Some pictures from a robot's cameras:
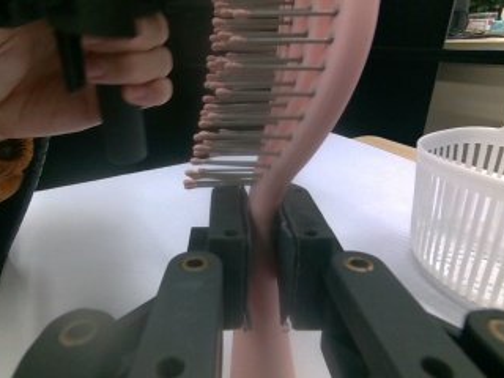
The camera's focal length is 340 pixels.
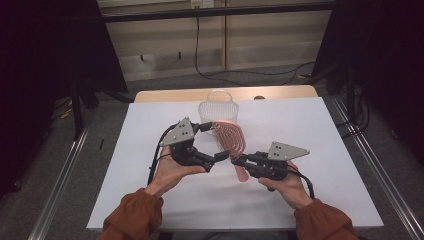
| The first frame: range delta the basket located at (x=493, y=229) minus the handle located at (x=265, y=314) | 12.8 centimetres |
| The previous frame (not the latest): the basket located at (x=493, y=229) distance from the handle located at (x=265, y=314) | 19.1 centimetres |
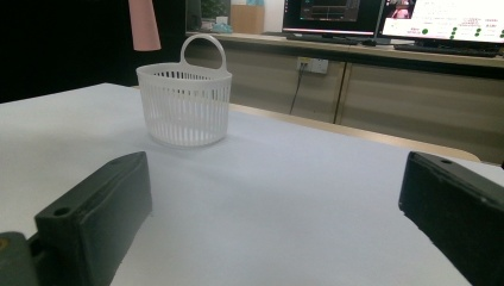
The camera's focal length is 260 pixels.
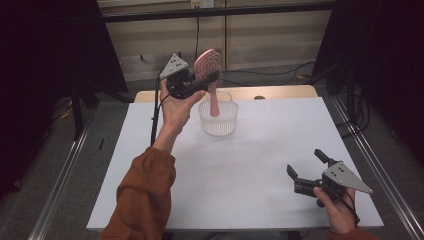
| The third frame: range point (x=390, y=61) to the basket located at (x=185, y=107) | 131.9 centimetres |
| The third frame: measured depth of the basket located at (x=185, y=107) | 32.5 centimetres |
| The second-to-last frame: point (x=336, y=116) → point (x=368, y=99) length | 20.0 centimetres |
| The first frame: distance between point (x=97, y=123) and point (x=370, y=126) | 126.7 centimetres |
